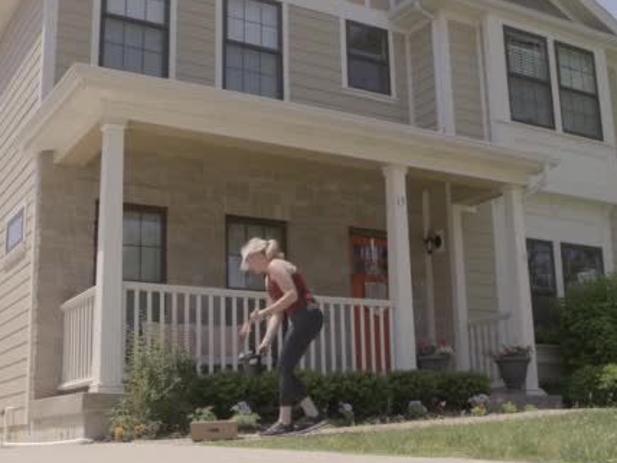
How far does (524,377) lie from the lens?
11120 mm

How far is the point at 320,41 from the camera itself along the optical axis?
517 inches

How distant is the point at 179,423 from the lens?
8.07m

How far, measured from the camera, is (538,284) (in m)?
14.1

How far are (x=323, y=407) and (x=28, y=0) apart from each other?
277 inches

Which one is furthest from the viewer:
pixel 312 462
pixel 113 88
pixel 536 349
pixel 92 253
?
pixel 536 349

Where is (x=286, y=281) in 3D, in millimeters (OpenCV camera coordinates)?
(-175, 395, 6894)

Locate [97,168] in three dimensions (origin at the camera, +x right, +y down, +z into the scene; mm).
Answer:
(-2526, -759, 10528)

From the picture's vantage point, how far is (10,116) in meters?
12.0

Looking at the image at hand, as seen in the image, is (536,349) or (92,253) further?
(536,349)

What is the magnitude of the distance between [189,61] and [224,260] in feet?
9.11

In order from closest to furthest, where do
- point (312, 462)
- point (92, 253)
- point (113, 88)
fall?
point (312, 462), point (113, 88), point (92, 253)

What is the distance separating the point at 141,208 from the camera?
10.8m

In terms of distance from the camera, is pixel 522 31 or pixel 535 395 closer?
pixel 535 395

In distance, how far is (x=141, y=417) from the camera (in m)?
7.77

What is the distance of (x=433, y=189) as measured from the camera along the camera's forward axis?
42.7ft

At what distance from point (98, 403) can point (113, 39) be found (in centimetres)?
531

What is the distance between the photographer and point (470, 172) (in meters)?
11.2

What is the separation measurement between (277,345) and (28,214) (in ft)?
11.1

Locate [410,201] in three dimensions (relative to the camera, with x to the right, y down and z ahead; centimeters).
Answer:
(150, -45, 1299)

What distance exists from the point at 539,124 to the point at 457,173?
372cm

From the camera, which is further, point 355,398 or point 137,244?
point 137,244

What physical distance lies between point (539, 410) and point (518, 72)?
6.43m
